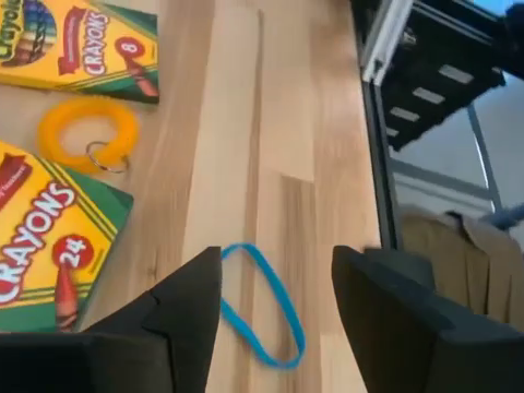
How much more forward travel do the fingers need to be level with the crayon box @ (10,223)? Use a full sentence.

The approach depth from the fingertips to the crayon box @ (10,223) is about 36 mm.

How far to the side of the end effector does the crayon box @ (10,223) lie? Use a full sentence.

The sideways correction needed to align the end effector with the crayon box @ (10,223) is 109 mm to the left.

